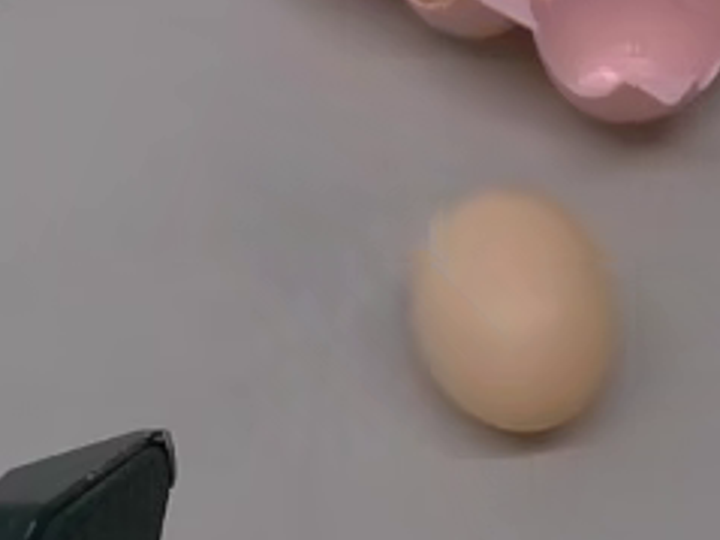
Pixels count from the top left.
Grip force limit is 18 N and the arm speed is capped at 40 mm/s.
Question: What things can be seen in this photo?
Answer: A tan egg, part of a pink egg carton, a dark gripper finger and a grey surface.

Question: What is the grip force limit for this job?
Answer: 18 N.

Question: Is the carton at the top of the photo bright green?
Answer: No, it's pink.

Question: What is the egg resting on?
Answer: A plain grey surface.

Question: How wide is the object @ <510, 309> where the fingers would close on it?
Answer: ~4 cm

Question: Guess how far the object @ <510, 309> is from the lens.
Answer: ~21 cm

